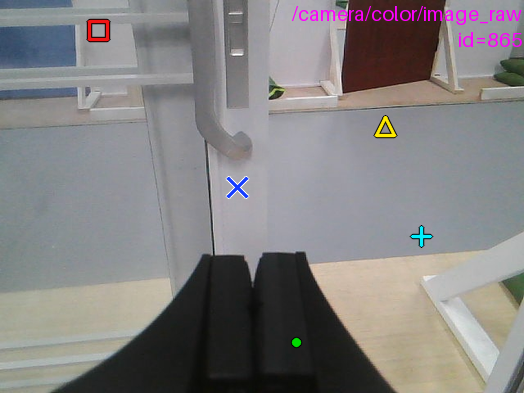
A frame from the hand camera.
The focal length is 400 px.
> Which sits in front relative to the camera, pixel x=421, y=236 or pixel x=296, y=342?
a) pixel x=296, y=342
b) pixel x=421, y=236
a)
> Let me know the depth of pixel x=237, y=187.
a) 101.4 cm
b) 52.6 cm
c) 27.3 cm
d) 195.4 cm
b)
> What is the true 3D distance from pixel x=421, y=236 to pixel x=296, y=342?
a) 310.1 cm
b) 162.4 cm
b)
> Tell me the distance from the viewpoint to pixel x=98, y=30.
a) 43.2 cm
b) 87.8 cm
a)
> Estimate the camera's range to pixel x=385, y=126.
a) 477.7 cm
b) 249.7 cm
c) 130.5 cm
b)
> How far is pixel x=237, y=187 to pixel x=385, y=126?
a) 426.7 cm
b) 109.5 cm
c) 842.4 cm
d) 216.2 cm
d)
